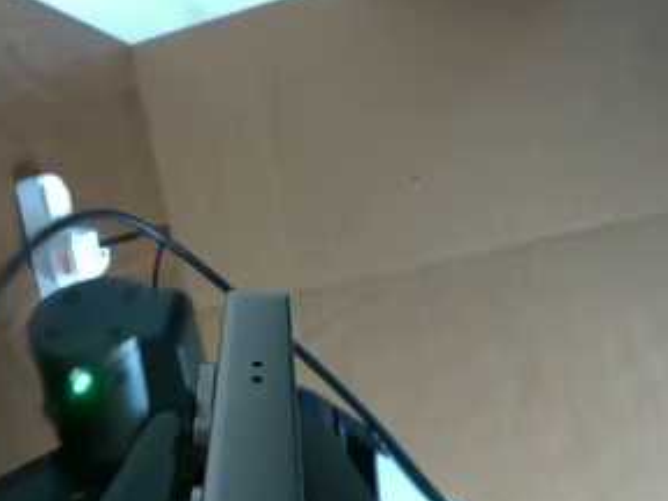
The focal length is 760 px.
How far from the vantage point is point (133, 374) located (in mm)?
304

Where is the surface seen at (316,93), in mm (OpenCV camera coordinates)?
(-26, -221, 1057)

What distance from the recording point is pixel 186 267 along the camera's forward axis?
109.8cm

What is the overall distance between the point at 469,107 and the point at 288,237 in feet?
0.994

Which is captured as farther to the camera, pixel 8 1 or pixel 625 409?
pixel 625 409

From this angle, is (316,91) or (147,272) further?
(316,91)

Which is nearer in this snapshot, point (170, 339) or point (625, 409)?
point (170, 339)

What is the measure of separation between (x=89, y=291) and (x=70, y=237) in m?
0.350

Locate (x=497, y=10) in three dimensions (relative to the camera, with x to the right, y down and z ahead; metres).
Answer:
(0.216, -0.321, 1.018)

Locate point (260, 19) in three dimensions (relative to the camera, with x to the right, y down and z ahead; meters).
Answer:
(-0.106, -0.334, 1.064)

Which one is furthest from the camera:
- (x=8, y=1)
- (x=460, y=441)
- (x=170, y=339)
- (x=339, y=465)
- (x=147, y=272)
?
(x=460, y=441)

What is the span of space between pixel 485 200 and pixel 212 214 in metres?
0.380

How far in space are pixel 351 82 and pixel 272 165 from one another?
0.161 meters

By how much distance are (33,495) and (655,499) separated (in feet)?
2.945

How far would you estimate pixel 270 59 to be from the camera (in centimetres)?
106.3

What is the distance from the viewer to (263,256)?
3.535 ft

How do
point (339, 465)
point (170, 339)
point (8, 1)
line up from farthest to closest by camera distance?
point (8, 1), point (170, 339), point (339, 465)

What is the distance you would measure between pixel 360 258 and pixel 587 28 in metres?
0.421

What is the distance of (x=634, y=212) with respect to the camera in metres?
1.009

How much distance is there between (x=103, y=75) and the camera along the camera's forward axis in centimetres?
96.2

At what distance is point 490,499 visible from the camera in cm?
104.8

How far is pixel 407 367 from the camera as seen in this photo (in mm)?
1058

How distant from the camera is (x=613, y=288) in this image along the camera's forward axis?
1.018 meters
